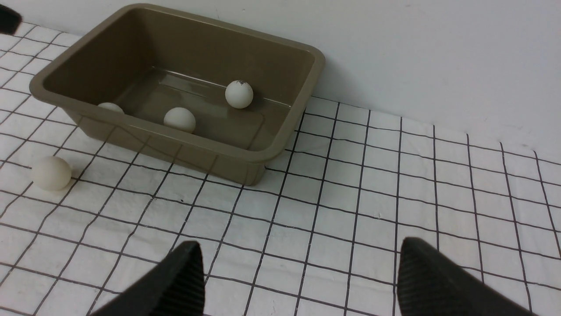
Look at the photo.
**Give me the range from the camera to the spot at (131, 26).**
Depth: 22.8 in.

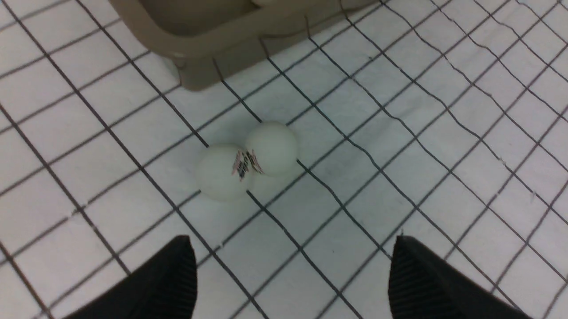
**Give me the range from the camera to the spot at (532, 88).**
Depth: 15.9 in.

